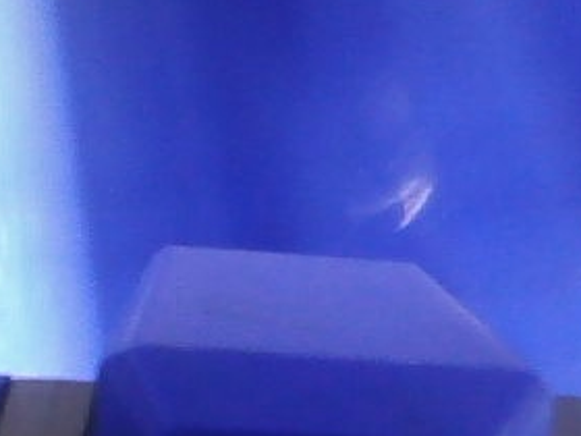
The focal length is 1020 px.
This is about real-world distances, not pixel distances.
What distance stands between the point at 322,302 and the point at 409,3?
32.1 centimetres

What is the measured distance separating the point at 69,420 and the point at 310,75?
30.5cm

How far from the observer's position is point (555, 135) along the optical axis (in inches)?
15.35

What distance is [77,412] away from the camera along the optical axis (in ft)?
0.334

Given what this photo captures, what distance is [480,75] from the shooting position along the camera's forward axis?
40.2cm

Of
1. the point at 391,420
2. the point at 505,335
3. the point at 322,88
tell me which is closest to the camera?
the point at 391,420

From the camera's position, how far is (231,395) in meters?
0.088

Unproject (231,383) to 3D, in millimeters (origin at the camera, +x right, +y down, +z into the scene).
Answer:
(-5, 14, 89)

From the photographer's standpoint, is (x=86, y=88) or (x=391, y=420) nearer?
(x=391, y=420)

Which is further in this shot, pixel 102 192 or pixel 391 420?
pixel 102 192

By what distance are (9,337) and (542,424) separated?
269mm

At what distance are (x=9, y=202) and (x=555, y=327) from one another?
0.194 meters

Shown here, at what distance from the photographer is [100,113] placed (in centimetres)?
37.8

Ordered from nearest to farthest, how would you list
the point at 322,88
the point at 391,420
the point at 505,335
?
the point at 391,420
the point at 505,335
the point at 322,88

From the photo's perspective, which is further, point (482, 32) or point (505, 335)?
point (482, 32)

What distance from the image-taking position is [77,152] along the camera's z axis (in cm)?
36.9

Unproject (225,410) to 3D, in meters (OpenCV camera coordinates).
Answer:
(-0.006, 0.016, 0.086)

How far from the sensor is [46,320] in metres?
0.337

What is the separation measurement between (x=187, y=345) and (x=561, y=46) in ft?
1.102

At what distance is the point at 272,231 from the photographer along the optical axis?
362 millimetres

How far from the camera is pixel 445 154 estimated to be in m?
0.383

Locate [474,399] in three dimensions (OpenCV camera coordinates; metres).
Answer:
(0.016, 0.016, 0.089)

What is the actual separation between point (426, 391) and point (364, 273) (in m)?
0.038
